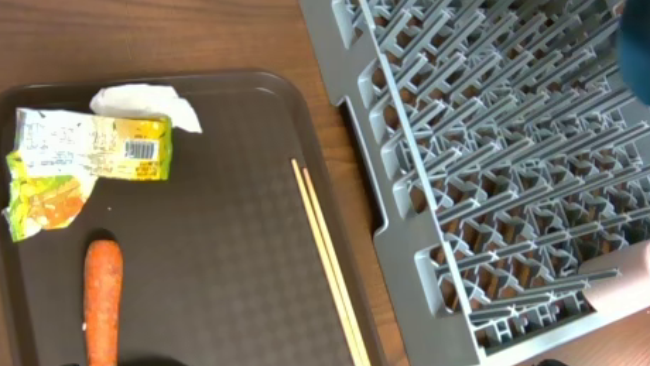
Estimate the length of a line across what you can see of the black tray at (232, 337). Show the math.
Actual span ≈ 30.1 cm
Opposite edges: (9, 313), (350, 251)
Span in pixels = sqrt((350 - 9)^2 + (313 - 251)^2) = 347 px
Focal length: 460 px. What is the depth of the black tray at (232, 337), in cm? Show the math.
Distance = focal length * actual span / span in pixels = 460 * 30.1 / 347 = 39.9 cm
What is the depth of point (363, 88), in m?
0.473
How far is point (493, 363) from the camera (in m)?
0.473
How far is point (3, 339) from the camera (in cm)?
35.1
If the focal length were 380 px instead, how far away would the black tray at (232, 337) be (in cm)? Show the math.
Distance = focal length * actual span / span in pixels = 380 * 30.1 / 347 = 33.0 cm
